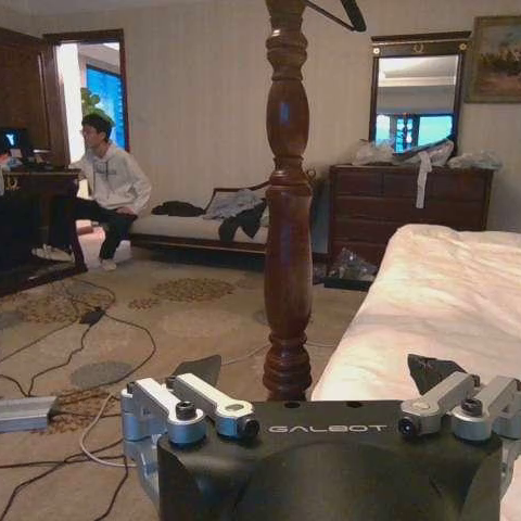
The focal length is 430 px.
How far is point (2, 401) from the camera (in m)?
1.576
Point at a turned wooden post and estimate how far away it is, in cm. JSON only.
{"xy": [288, 195], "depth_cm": 79.4}
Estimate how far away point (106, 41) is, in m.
4.123
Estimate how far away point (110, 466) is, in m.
1.259
